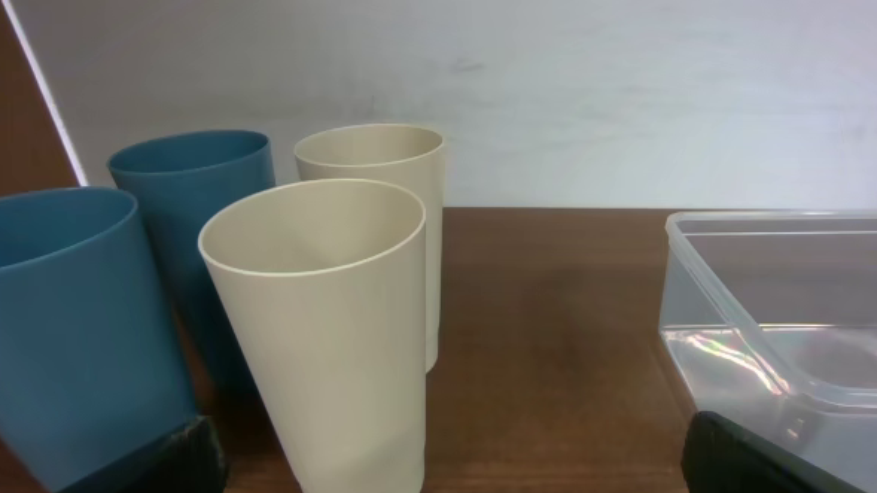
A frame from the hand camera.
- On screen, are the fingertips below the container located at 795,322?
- yes
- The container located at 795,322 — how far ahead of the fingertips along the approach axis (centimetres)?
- 26.5 cm
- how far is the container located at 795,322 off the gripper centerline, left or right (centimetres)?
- 27.7 cm to the right
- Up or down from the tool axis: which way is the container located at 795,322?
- down
